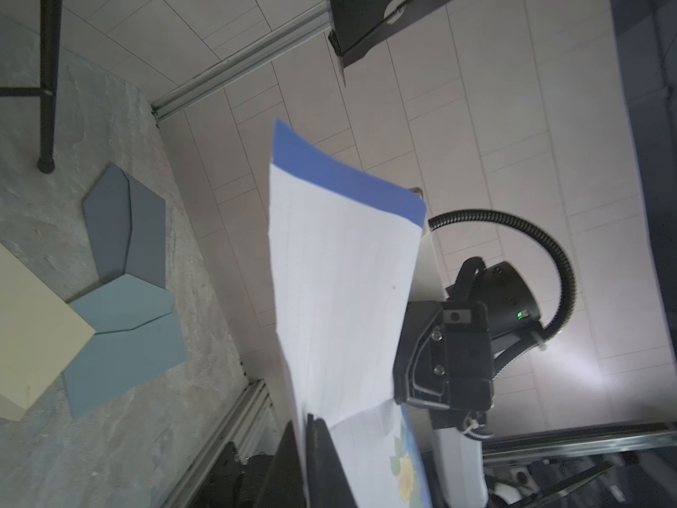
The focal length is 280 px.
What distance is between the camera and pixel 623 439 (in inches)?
27.14

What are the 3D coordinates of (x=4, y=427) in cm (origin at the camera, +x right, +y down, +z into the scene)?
(-34.6, 16.8, 24.9)

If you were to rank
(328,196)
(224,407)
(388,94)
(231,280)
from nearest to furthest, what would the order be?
(328,196) → (224,407) → (388,94) → (231,280)

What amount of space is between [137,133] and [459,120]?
0.686 meters

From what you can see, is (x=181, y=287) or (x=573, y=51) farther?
(x=573, y=51)

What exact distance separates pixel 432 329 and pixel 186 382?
0.499m

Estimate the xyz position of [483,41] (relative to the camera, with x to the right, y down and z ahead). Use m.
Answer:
(0.288, -0.401, 0.631)

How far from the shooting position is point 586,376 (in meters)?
0.718

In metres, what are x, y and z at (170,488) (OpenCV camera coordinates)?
(-0.269, 0.352, 0.411)

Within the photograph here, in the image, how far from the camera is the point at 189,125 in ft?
2.276

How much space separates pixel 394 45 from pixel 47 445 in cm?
84.5

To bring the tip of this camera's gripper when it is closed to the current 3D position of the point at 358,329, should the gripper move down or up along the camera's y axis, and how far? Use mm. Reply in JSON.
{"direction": "up", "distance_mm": 28}

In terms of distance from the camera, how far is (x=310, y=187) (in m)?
0.084

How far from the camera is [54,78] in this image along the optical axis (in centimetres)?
25.9

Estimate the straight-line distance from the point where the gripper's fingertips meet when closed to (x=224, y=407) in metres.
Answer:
0.610

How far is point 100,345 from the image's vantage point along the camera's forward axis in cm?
36.7

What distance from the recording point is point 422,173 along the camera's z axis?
677 mm

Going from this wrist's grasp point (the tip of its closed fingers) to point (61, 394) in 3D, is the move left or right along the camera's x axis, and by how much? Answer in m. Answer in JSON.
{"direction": "left", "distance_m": 0.330}

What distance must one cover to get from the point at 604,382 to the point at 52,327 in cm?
106.8

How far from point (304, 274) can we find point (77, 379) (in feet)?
1.419

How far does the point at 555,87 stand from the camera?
0.635 meters

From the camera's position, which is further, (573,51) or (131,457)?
(573,51)

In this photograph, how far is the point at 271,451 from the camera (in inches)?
27.65

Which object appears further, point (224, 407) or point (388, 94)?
point (388, 94)

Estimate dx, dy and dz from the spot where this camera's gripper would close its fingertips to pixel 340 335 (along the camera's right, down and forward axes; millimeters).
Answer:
(11, -27, 10)

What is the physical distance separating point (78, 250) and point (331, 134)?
0.534m

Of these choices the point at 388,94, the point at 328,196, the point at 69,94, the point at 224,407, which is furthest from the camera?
the point at 388,94
